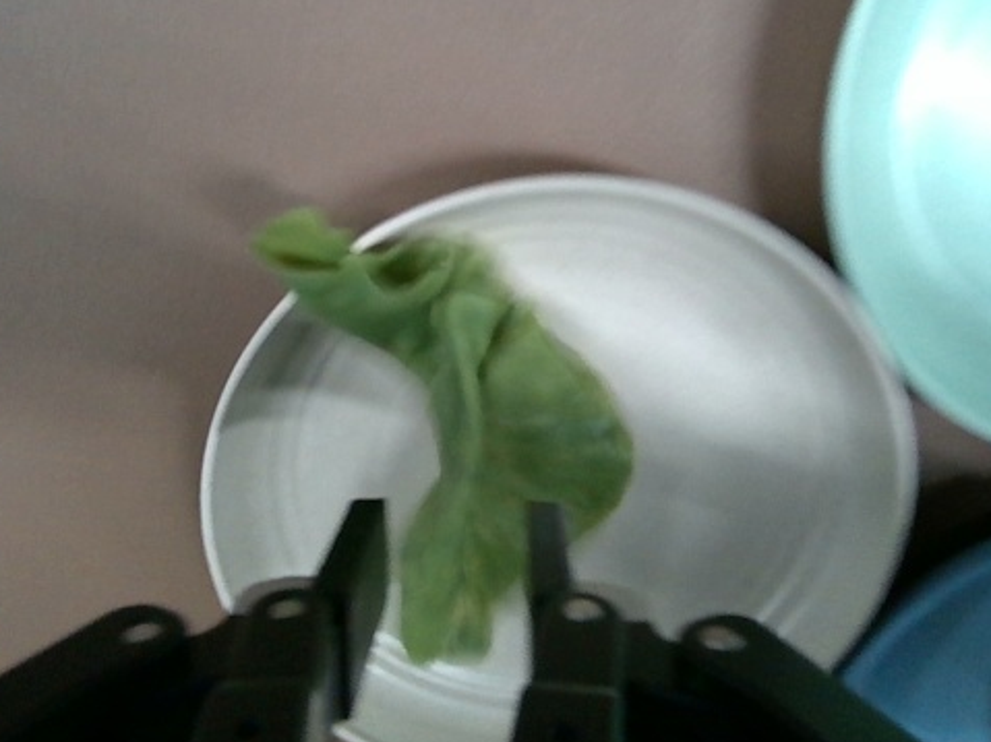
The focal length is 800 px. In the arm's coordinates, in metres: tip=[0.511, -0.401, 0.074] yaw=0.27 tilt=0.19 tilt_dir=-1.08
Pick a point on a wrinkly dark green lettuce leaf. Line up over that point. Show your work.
Wrinkly dark green lettuce leaf: at (528, 426)
Going straight down, the gripper lands at: (457, 464)
Gap right in the picture ≈ 0.018 m
Gap up in the picture ≈ 0.010 m
Picture right, in the arm's axes = (cos(yaw), sin(yaw)) = (cos(0.27), sin(0.27)) = (0.964, 0.267)
Picture up, in the arm's axes = (-sin(yaw), cos(yaw)) = (-0.267, 0.964)
Move = gap right × picture right + gap up × picture up = 0.018 × (0.964, 0.267) + 0.010 × (-0.267, 0.964) = (0.015, 0.014) m
Goal = tip + move = (0.511, -0.401) + (0.015, 0.014) = (0.526, -0.387) m
Distance to move = √(0.015² + 0.014²) = 0.021 m
Already lined up (within 0.02 m)? 0.021 ≥ 0.02, so no
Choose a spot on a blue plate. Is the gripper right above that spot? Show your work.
Blue plate: at (942, 664)
Going straight down, the gripper lands at: (457, 464)
Gap right in the picture ≈ 0.154 m
Gap up in the picture ≈ -0.091 m
Picture right, in the arm's axes = (cos(yaw), sin(yaw)) = (cos(0.27), sin(0.27)) = (0.964, 0.267)
Picture up, in the arm's axes = (-sin(yaw), cos(yaw)) = (-0.267, 0.964)
Move = gap right × picture right + gap up × picture up = 0.154 × (0.964, 0.267) + (-0.091) × (-0.267, 0.964) = (0.173, -0.047) m
Goal = tip + move = (0.511, -0.401) + (0.173, -0.047) = (0.684, -0.448) m
Distance to move = √(0.173² + (-0.047)²) = 0.179 m
Lined up (within 0.02 m)? 0.179 ≥ 0.02, so no
